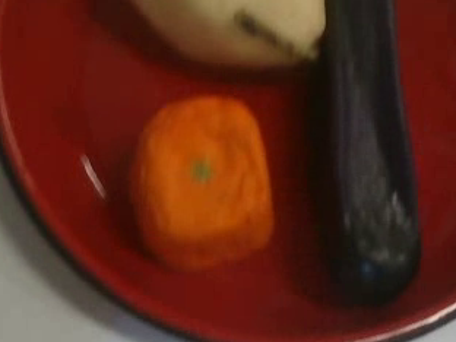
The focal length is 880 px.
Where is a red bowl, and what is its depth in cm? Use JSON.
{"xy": [79, 72], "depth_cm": 37.4}
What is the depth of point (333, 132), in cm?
34.8
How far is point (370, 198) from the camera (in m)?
0.34
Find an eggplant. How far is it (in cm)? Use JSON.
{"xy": [371, 206], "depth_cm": 34.1}
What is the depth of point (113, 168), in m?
0.37
